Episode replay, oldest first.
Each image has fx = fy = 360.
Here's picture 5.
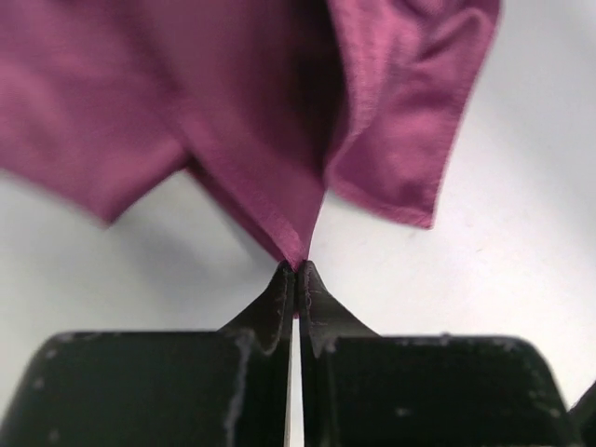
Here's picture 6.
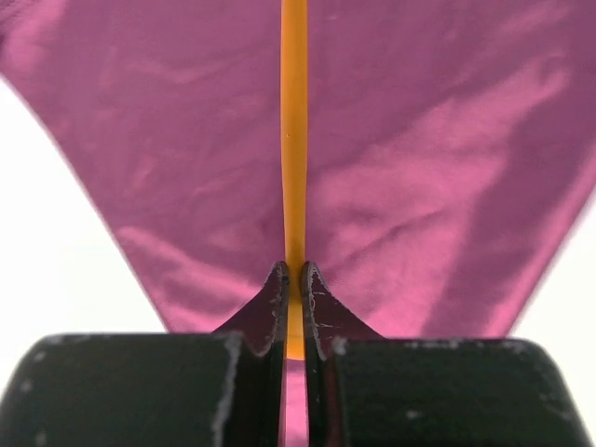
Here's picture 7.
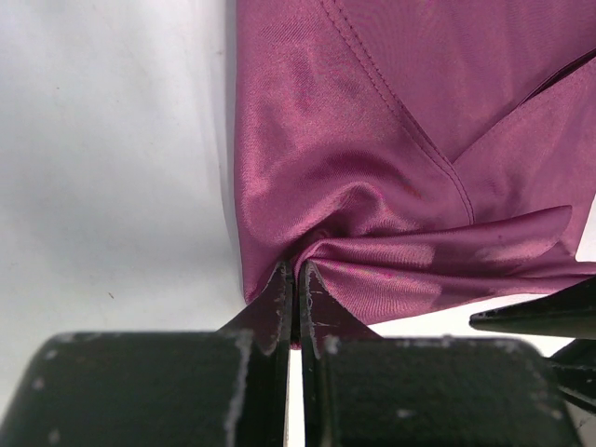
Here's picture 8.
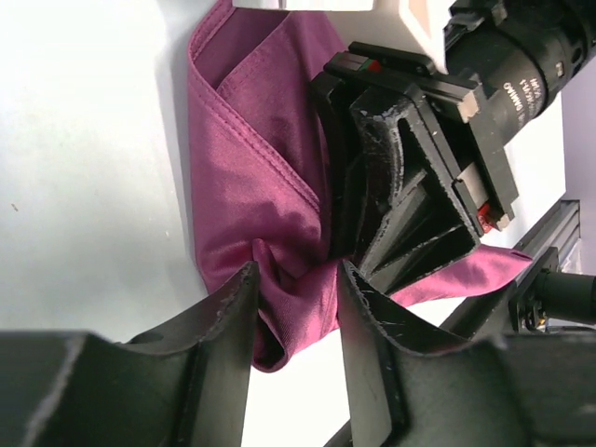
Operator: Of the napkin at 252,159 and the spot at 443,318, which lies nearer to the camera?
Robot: The napkin at 252,159
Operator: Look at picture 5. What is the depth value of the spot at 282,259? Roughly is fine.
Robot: 16 cm
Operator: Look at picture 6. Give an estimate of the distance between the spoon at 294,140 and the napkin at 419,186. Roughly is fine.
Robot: 8 cm
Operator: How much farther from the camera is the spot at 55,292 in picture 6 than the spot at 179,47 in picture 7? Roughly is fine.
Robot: 15 cm
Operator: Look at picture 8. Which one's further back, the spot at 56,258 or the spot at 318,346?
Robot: The spot at 318,346
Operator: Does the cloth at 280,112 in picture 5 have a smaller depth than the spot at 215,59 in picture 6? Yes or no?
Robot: Yes
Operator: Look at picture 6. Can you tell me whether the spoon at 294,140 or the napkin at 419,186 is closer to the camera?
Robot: The spoon
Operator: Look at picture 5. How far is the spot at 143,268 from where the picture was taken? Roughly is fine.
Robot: 15 cm
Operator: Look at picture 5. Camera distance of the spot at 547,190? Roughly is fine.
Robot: 18 cm
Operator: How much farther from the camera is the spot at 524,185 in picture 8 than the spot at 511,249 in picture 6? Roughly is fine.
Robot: 31 cm
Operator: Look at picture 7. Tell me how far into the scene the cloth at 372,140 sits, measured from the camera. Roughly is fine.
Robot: 16 cm
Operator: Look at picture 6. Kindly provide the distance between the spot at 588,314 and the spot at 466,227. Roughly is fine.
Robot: 7 cm
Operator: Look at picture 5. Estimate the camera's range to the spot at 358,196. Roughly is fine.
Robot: 16 cm
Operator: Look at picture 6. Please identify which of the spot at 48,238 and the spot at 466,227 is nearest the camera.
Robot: The spot at 466,227
